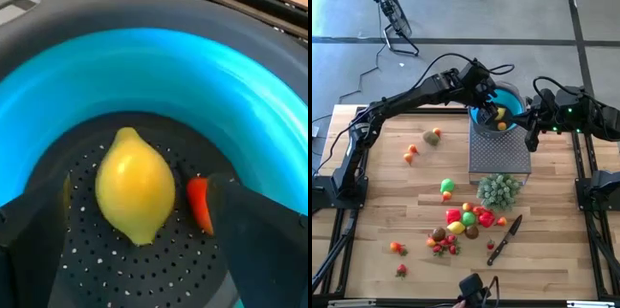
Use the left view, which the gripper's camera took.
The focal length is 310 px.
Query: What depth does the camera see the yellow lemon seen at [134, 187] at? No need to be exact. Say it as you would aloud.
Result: One hundred fifty-four millimetres
